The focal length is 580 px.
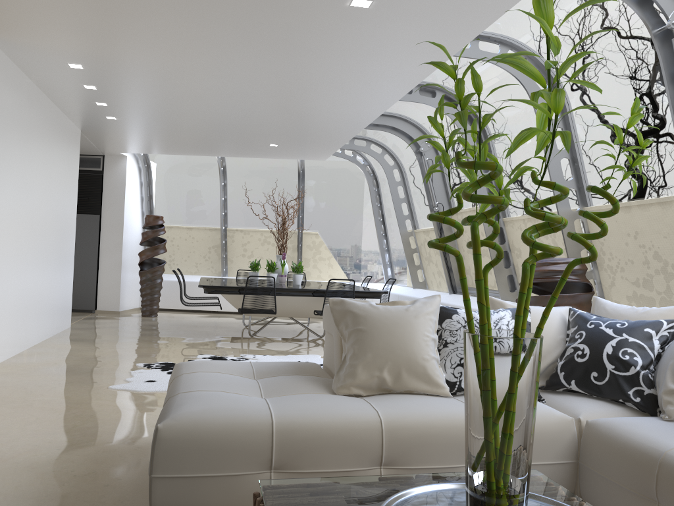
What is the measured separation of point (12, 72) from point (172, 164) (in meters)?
5.92

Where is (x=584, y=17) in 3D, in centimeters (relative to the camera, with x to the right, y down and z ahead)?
(197, -187, 465)

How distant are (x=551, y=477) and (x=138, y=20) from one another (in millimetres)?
4186

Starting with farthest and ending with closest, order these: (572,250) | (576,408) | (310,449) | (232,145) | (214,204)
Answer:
(214,204), (232,145), (572,250), (576,408), (310,449)

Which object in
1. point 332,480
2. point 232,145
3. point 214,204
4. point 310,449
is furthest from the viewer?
point 214,204

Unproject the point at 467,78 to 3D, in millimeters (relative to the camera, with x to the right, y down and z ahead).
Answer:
(1438, -1924, 6425)

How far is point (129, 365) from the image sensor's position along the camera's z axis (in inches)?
228

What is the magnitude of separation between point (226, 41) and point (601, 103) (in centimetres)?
325

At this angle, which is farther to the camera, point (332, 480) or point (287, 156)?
point (287, 156)

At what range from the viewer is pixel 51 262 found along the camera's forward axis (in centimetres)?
737

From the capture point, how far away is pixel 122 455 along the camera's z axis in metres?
3.20

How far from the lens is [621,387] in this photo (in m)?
2.79

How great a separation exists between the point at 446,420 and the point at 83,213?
385 inches

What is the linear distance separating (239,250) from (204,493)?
9847 millimetres

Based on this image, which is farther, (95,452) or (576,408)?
(95,452)

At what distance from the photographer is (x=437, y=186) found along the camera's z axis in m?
8.44

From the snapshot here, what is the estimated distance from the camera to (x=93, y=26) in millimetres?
4635

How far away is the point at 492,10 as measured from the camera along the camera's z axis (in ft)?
13.3

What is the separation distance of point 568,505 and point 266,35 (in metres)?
4.07

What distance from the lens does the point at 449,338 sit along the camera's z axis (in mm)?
3009

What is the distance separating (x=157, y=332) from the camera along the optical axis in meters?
8.41

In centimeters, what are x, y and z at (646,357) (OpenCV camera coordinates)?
(150, 50, 282)

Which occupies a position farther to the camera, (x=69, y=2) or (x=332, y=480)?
(x=69, y=2)
